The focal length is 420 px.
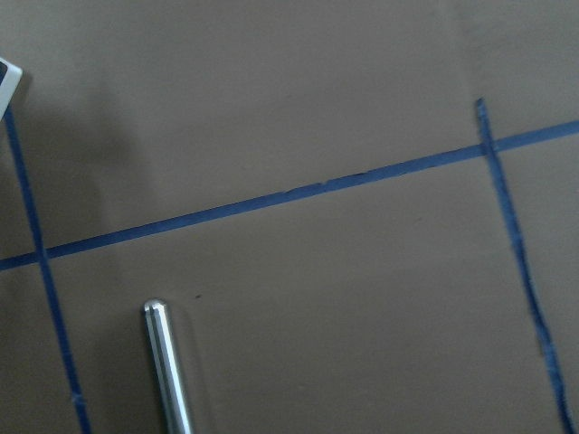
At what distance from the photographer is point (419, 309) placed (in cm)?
33.7

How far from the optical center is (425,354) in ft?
1.102

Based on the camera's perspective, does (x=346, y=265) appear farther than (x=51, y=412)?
No

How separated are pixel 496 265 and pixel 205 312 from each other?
9.43 inches

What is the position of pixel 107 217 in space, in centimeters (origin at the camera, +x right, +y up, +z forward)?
(-16.2, 0.2, 37.4)

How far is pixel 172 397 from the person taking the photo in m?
0.347

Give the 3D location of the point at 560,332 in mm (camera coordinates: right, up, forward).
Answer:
(208, -87, 322)

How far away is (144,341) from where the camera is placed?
1.212 feet

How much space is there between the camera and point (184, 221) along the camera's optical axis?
1.193ft

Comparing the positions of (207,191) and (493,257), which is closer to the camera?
(493,257)

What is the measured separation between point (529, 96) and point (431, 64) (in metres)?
0.078

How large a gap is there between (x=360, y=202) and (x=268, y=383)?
0.560ft

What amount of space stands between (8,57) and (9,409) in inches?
12.86

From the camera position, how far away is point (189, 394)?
364 millimetres

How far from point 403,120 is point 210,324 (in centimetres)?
23.3

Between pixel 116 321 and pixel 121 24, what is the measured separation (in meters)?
0.263

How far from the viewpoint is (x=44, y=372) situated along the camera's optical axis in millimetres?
383

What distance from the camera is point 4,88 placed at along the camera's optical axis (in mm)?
376

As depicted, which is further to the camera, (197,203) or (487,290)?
(197,203)

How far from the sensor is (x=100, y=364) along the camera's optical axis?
375 millimetres

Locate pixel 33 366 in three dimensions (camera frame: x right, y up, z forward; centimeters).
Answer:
(-23.6, -13.5, 38.5)
